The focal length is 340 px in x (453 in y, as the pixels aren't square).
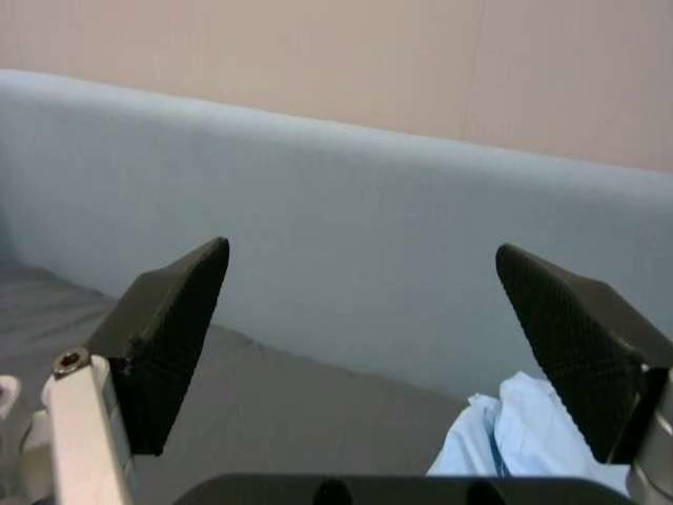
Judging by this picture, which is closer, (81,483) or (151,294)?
(81,483)

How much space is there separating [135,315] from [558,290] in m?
0.114

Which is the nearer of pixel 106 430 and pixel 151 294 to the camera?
pixel 106 430

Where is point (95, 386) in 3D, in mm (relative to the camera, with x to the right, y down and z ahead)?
(-50, 21, 71)

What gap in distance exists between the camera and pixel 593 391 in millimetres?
85

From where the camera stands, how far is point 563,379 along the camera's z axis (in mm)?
95

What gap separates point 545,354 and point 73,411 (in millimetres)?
120

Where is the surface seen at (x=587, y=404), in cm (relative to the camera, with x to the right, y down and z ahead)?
(6.6, 2.9, 8.8)

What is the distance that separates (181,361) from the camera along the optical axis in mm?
94

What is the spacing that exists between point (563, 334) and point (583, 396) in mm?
13

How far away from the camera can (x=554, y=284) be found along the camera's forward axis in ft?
0.318

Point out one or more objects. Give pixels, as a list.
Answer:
- shirt (526, 447)

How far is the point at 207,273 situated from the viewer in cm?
10.8

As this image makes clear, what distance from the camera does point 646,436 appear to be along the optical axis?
77 mm

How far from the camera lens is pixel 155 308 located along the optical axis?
0.286 feet

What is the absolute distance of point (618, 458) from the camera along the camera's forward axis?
8.1 centimetres
